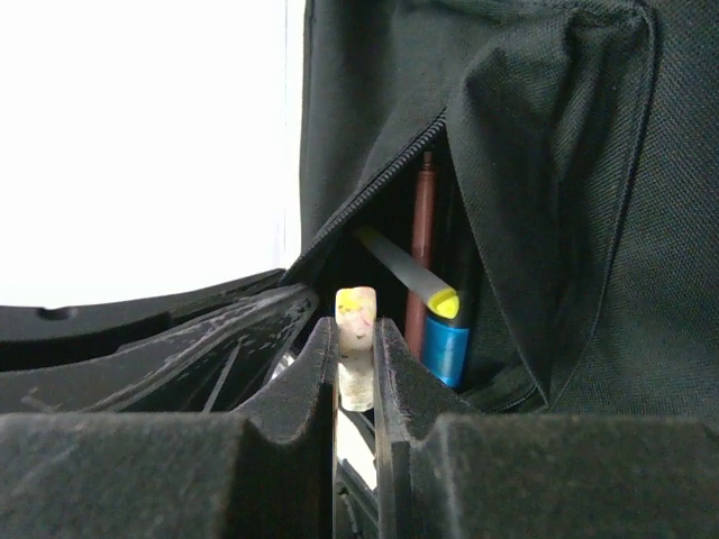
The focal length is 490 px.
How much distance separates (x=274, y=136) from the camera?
2.121ft

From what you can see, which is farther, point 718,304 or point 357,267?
point 357,267

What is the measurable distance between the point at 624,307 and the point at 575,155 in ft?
0.179

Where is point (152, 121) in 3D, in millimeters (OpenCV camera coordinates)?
(-241, -172, 569)

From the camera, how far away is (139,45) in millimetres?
545

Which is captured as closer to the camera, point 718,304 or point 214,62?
point 718,304

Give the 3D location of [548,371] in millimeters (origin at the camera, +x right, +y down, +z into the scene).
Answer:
(75, 40, 190)

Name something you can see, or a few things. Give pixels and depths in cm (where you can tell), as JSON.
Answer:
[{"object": "small white eraser", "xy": [354, 309], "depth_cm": 14.0}, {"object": "brown pen", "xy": [422, 236]}]

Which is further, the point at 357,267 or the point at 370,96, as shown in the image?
the point at 357,267

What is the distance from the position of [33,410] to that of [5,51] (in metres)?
0.536

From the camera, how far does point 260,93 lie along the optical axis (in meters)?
0.623

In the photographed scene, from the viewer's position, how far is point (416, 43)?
213 mm

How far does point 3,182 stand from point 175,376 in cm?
51.2

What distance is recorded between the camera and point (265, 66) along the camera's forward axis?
0.619m

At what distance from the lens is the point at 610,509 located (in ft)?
0.099

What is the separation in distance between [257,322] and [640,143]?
5.11 inches

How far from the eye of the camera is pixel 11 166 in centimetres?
51.3

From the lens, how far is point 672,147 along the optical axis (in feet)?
0.454
